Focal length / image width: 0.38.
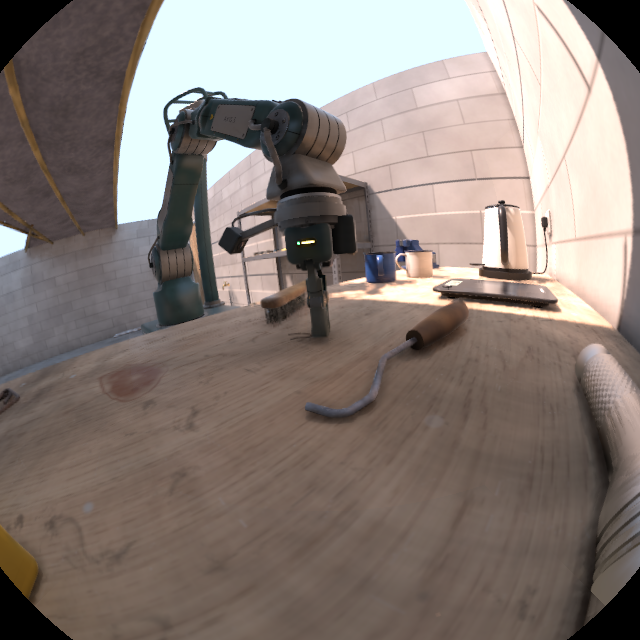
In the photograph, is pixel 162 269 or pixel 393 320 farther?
pixel 162 269

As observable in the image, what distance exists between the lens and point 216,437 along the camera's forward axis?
0.362 ft

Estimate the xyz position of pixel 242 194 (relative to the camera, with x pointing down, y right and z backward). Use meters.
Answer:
(-1.637, -1.011, -2.782)

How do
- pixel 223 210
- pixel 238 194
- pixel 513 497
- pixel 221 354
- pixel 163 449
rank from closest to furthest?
pixel 513 497 < pixel 163 449 < pixel 221 354 < pixel 238 194 < pixel 223 210

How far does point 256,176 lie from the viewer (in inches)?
98.22

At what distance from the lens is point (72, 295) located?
3170 mm

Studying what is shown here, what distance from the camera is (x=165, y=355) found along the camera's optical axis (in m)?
0.235

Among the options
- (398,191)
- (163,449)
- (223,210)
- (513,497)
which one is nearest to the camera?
(513,497)

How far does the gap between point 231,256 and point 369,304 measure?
3.390m

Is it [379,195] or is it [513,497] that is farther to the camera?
[379,195]

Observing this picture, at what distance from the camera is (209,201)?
3.533m

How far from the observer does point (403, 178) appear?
55.59 inches

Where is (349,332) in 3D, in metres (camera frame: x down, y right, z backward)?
(0.013, 0.031, -0.258)

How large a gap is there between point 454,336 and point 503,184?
1452 millimetres

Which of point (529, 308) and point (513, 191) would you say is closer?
point (529, 308)

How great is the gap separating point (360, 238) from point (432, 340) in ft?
5.758

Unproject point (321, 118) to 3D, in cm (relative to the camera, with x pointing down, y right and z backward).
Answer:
(-18.2, 0.1, -16.8)

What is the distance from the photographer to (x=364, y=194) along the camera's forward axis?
5.433ft

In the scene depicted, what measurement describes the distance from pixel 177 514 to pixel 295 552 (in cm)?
4.9

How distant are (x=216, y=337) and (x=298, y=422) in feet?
0.669

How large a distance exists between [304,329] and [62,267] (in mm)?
5999

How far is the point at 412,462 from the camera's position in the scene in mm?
85

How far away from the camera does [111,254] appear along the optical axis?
3732mm
